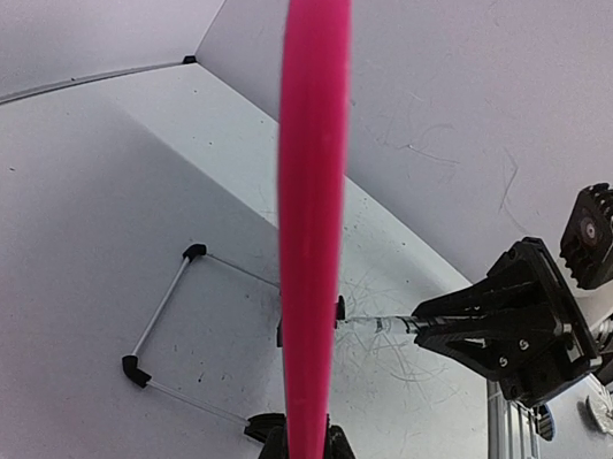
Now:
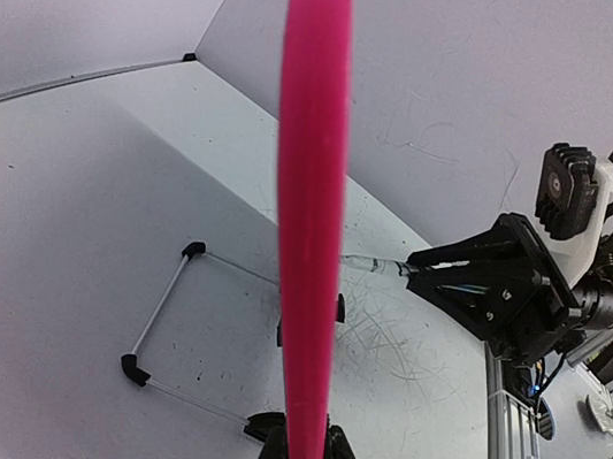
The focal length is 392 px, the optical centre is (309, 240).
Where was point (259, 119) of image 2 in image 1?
[259, 121]
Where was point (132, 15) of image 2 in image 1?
[133, 17]
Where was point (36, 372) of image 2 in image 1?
[37, 373]
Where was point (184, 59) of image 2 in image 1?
[184, 61]
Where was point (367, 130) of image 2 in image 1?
[367, 132]
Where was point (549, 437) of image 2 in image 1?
[549, 438]
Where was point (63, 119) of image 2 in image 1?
[64, 121]
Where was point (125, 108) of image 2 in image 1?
[126, 111]
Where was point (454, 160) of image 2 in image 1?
[454, 162]
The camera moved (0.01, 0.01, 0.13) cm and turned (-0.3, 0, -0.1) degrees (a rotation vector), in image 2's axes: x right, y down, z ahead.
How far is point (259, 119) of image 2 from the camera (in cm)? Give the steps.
Same point in image 1: (259, 121)
Lens distortion: small
Without the rotation = (259, 121) rotated by (0.3, 0, 0.1) degrees = (259, 119)
Shift in x = 259 - 259 = 0 px, too small to triangulate
Estimated depth: about 65.0 cm
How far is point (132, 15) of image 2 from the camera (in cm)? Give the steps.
Same point in image 1: (133, 17)
Lens distortion: too large to triangulate
Estimated depth: about 47.5 cm
